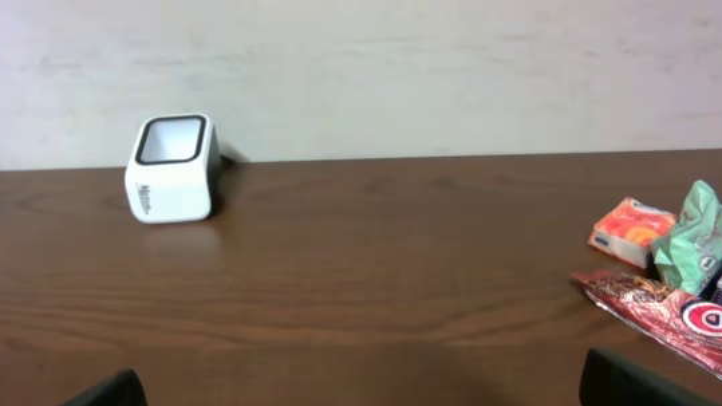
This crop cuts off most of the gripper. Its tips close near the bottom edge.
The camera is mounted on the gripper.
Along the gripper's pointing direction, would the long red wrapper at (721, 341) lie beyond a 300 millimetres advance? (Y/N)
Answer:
N
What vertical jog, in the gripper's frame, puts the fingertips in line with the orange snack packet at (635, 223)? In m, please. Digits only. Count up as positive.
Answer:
-0.078
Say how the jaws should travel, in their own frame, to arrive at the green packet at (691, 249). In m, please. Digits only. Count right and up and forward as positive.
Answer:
(0.261, -0.073, 0.227)
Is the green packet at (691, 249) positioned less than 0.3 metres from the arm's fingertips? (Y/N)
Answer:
N
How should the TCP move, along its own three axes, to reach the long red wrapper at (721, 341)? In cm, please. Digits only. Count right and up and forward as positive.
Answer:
(24.7, -11.0, 16.3)
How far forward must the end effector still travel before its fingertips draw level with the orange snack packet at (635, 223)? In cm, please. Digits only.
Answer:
29.2
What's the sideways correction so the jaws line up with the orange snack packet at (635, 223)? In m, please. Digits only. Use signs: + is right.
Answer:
0.257
